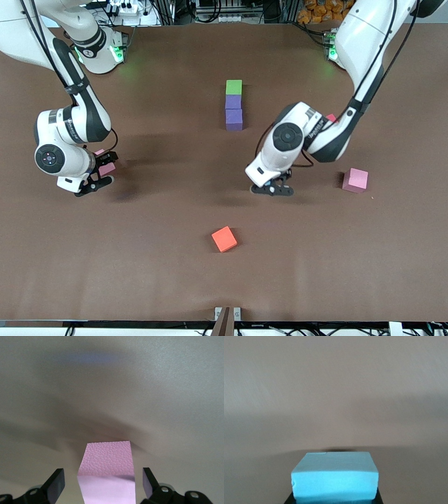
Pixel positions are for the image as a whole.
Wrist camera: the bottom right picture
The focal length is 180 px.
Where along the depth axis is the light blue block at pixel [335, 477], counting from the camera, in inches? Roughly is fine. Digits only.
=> 5
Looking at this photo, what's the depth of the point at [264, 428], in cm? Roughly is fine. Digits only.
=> 21
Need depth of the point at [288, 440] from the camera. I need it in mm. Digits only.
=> 209
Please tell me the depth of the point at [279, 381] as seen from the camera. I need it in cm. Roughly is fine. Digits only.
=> 20
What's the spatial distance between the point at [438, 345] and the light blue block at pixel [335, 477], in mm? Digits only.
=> 177
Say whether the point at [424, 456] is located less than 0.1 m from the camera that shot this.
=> no
